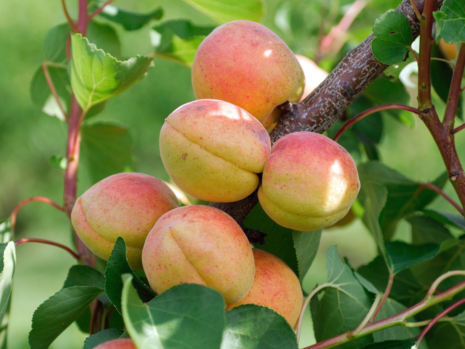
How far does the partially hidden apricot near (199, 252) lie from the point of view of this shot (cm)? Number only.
24.8

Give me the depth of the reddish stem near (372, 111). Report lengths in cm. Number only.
31.0

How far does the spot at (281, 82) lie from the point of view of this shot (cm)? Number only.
29.3

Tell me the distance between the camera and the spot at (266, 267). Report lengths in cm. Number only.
28.0

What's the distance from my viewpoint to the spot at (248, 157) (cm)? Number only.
26.3

